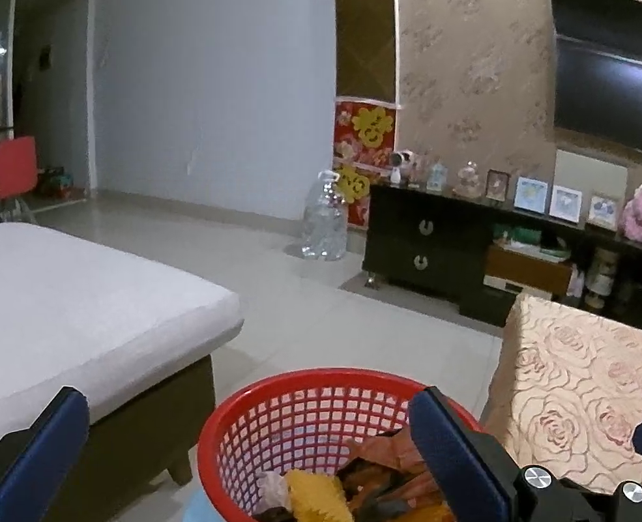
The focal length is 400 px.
Can you tell how far point 261,164 is from the camera? Give it in metres. Roughly is fine.
=> 2.4 m
Assess if point 321,185 is at a larger distance from the camera than point 436,281.
=> yes
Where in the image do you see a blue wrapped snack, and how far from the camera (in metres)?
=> I can't see the blue wrapped snack here.
How far does the red basket seen at 311,500 lie from the point of view of this shot? Give it in metres. Roughly is fine.
=> 0.2 m
